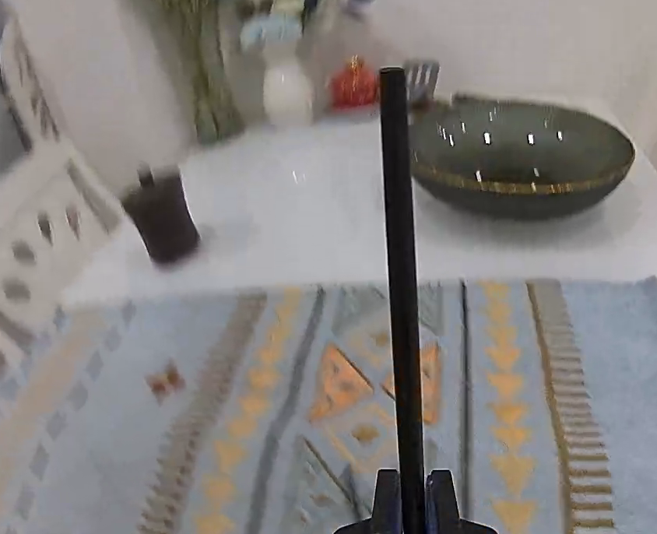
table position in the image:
x=283, y=202
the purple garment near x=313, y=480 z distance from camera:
Purple garment not found.
